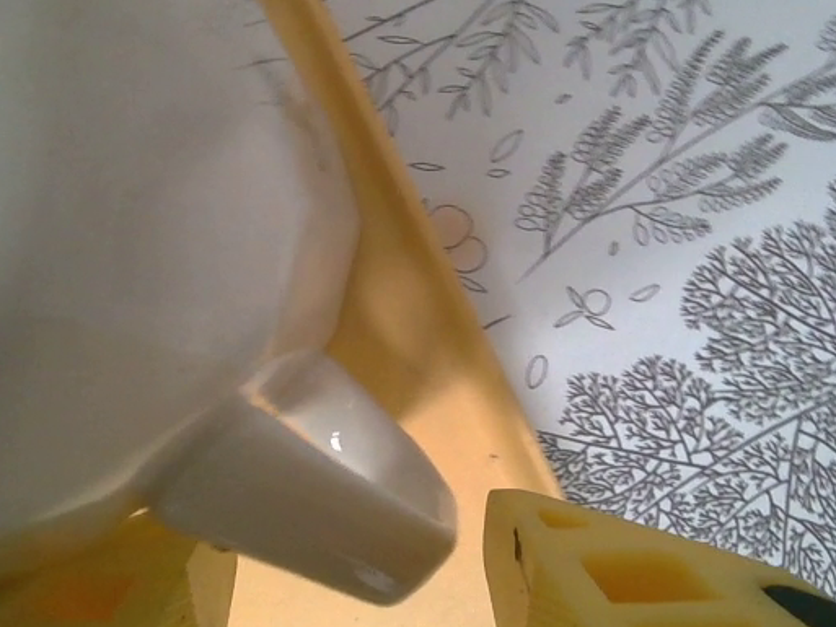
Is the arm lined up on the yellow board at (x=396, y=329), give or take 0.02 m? Yes
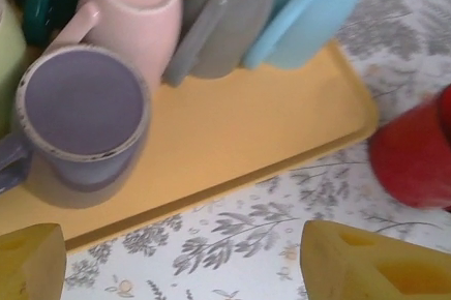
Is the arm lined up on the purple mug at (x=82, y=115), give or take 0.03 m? No
